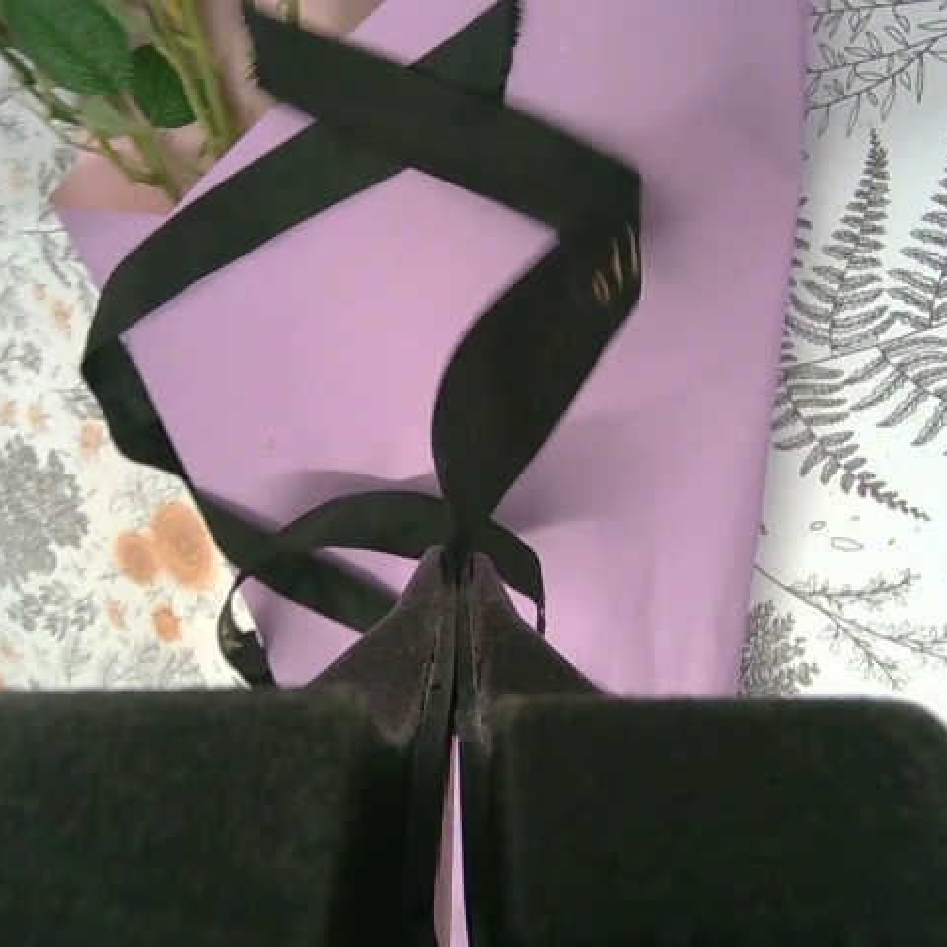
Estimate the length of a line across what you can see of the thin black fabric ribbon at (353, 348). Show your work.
Physical size ≈ 19.8 cm
Edges: (282, 594), (443, 43)
Apparent size = √((443 - 282)² + (594 - 43)²) = 574 px
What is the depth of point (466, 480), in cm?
15.8
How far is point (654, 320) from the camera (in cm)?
21.0
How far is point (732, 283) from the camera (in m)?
0.20
